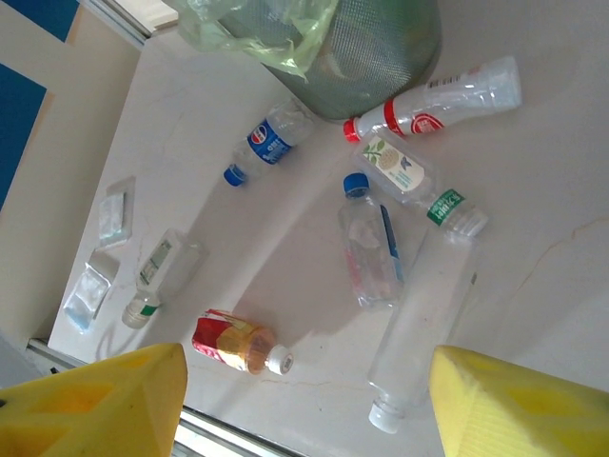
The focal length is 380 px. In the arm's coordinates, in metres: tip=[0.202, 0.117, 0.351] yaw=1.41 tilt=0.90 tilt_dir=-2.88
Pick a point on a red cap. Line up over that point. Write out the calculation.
Red cap: pixel (349, 130)
Where the gripper would land: (460, 359)
Error right in the image ≈ -0.099 m
Error up in the image ≈ 0.281 m
Image right, in the arm's axes = (cos(yaw), sin(yaw)) = (cos(1.41), sin(1.41)) = (0.160, 0.987)
Image up, in the arm's axes = (-sin(yaw), cos(yaw)) = (-0.987, 0.160)
Move = error right * image right + error up * image up = -0.099 * (0.160, 0.987) + 0.281 * (-0.987, 0.160) = (-0.293, -0.053) m
Goal = tip + move = (0.202, 0.117) + (-0.293, -0.053) = (-0.091, 0.064) m
Length of the move = sqrt((-0.293)^2 + (-0.053)^2) = 0.298 m
Lined up before moving (within 0.02 m)? 0.298 >= 0.02, so no
